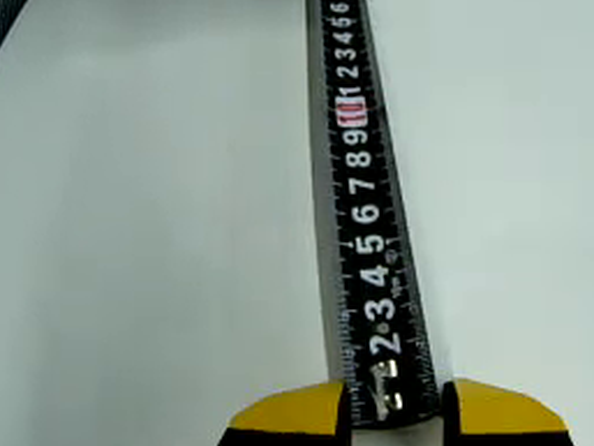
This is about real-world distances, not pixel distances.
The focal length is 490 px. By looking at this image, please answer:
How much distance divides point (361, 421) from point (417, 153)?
9.3cm

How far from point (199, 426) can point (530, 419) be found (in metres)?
0.09

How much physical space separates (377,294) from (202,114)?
0.10m

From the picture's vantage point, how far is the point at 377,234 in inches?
5.38

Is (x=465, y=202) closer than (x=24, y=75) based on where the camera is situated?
Yes

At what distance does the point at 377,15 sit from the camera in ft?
0.64

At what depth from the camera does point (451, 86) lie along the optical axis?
175mm

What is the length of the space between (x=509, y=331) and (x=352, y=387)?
5.3cm

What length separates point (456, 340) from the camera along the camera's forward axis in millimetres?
135

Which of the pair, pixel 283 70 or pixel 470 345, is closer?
pixel 470 345

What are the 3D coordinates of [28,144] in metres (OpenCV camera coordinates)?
(-0.117, -0.028, 0.187)

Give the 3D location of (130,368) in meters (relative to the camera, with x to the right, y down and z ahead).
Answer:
(-0.053, 0.046, 0.143)

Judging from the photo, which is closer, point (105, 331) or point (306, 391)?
point (306, 391)

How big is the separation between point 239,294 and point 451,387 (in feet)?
0.23

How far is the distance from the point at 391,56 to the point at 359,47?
0.02 meters

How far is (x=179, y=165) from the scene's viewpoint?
0.17 metres

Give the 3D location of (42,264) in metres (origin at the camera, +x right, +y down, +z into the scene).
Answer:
(-0.093, 0.018, 0.162)

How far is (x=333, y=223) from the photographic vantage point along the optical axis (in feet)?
0.47

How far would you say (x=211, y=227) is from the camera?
161mm

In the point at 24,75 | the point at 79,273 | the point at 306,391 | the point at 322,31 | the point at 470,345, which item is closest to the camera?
the point at 306,391

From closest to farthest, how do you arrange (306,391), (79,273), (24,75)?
(306,391), (79,273), (24,75)

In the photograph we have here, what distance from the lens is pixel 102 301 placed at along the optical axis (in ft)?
0.50

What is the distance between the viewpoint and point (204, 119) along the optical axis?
0.593 ft
